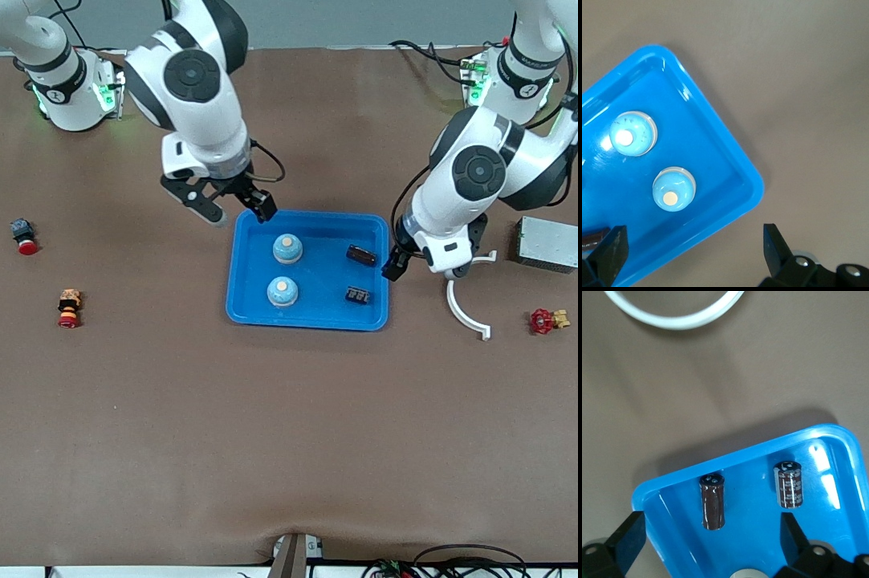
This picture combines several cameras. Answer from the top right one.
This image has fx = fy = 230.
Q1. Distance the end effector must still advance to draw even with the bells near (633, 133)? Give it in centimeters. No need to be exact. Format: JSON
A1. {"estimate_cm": 15}

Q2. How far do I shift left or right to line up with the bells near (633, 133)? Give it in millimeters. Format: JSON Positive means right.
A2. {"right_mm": -89}

